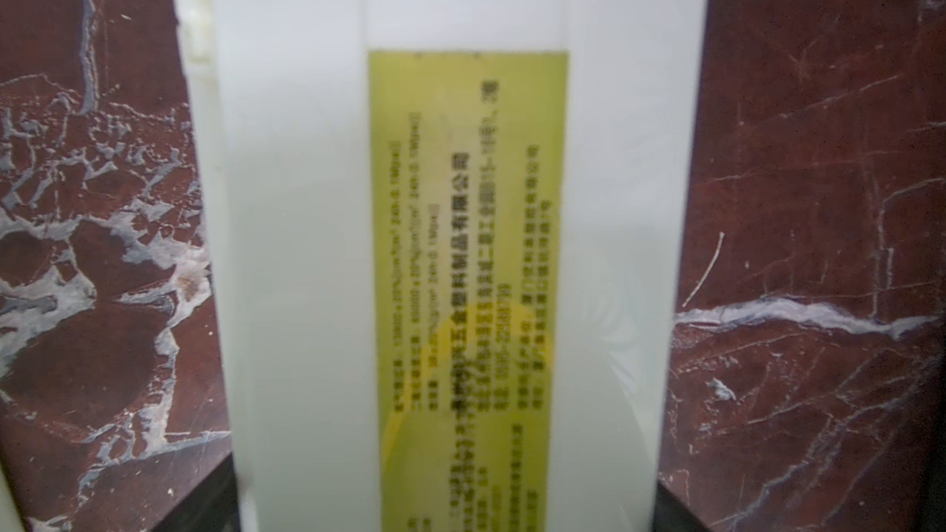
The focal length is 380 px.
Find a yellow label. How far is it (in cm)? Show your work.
Position in the image: (467, 113)
Opposite edges: (377, 322), (553, 322)
Apparent size = 553 - 377 = 176 px
Physical size ≈ 3.0 cm
Depth = focal length · physical size / apparent size = 380 · 3.0 / 176 = 6.5 cm
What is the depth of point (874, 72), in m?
0.158
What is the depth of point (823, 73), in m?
0.158
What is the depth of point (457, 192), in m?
0.061
